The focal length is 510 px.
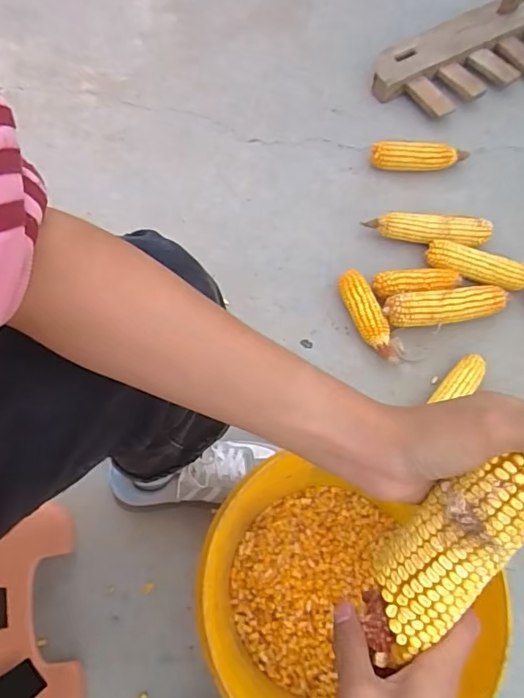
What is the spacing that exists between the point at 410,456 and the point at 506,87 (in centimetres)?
95.5

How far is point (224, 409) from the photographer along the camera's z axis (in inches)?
10.56

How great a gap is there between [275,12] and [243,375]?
45.66 inches

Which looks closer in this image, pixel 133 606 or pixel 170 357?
pixel 170 357

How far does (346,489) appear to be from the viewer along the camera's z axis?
65.0 centimetres

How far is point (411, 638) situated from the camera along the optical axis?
258 millimetres

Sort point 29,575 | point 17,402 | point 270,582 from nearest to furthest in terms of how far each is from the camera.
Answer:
point 17,402 → point 29,575 → point 270,582

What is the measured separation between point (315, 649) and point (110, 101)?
1.054 meters

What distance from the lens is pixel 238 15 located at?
116.0 centimetres

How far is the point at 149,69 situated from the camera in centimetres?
110.3

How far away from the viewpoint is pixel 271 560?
2.044ft

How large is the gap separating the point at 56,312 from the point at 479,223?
75.1cm

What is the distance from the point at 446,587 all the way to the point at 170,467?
39.5cm

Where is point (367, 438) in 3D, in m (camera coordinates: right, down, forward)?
(0.054, 0.045, 0.257)

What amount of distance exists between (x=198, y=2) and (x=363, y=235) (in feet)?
2.520

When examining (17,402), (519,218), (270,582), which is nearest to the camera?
(17,402)

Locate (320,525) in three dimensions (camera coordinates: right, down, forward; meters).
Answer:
(0.074, 0.224, 0.642)

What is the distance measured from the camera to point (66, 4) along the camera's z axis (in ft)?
3.911

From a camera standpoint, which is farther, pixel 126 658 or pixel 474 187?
pixel 474 187

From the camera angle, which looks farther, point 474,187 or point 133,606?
point 474,187

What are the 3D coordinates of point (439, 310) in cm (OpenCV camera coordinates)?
(27.2, -5.9, 77.8)

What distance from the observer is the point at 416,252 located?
0.853 m

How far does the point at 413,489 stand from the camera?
264mm
